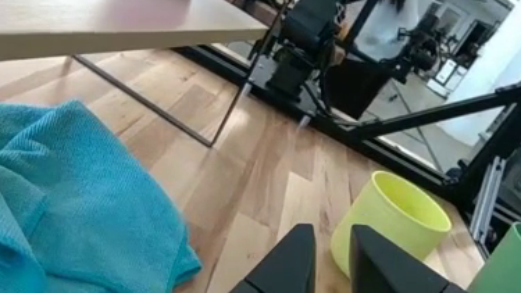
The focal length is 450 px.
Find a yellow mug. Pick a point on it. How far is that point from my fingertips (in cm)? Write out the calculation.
Where the fingertips would meet: pixel (339, 247), depth ≈ 11.0 cm
Yellow mug: pixel (382, 199), depth ≈ 39.2 cm
Forward = object depth - fingertip depth = 39.2 - 11.0 = 28.2 cm
Right of the fingertips ≈ 6.4 cm
Down from the fingertips ≈ 0.7 cm
Straight-line distance = √(forward² + right² + down²) = √(28.2² + 6.4² + 0.7²) = 28.9 cm
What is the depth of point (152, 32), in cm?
25.6
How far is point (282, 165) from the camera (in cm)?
57.1
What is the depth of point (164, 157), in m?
0.445
